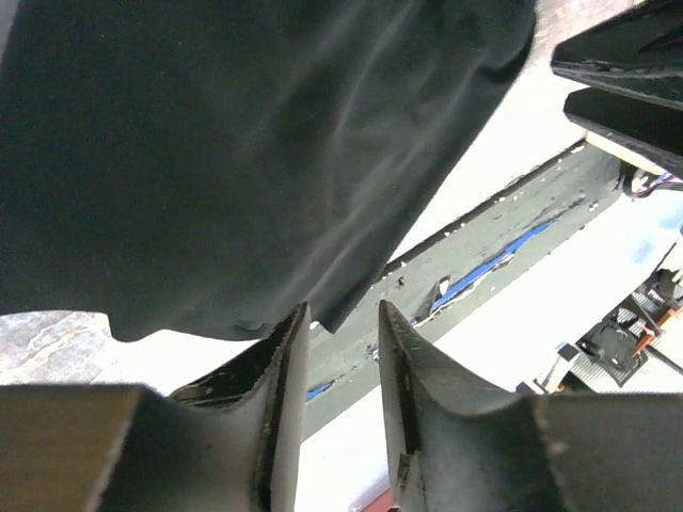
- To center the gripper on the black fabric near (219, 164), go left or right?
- Left.
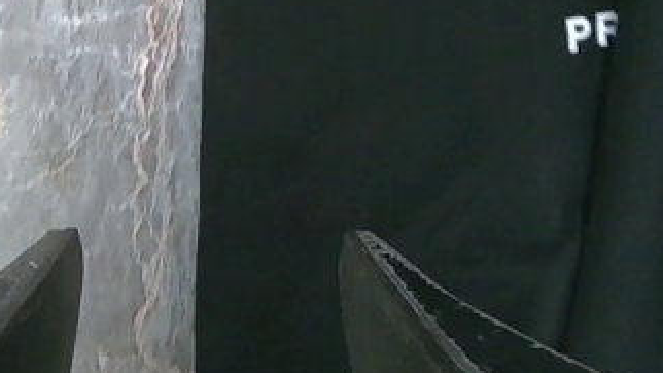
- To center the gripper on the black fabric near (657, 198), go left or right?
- Right.
